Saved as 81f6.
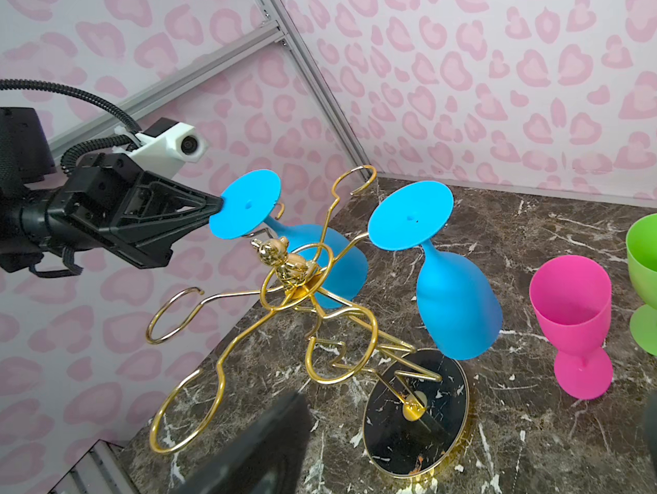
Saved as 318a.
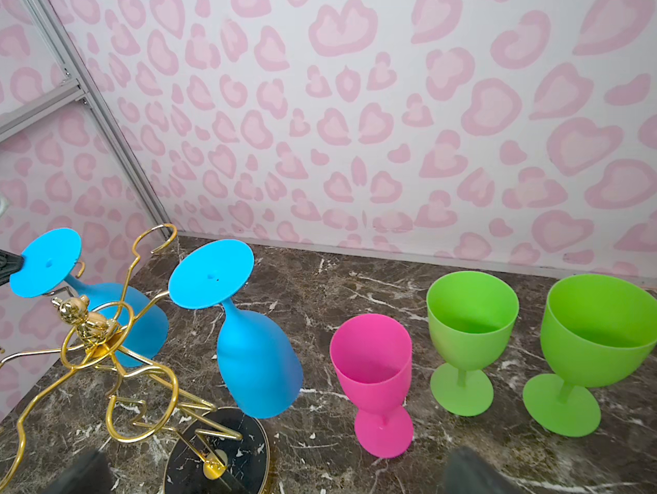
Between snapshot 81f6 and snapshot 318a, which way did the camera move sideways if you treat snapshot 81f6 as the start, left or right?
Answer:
Right
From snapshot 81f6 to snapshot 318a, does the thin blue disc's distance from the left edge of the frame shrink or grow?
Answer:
Shrink
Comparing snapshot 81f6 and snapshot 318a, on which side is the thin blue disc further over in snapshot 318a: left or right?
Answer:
Left
